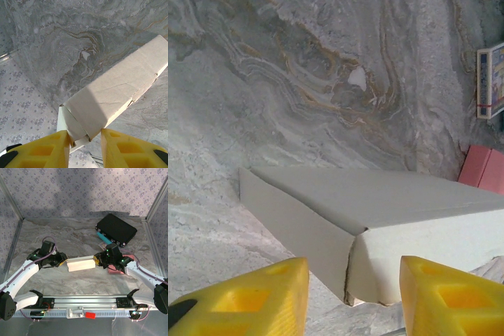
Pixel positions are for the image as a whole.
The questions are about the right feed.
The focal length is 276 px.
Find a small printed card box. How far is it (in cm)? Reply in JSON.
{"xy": [495, 78], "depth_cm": 34.3}
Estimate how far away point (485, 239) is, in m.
0.16
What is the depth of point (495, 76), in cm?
34.2
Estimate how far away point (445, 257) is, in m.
0.13
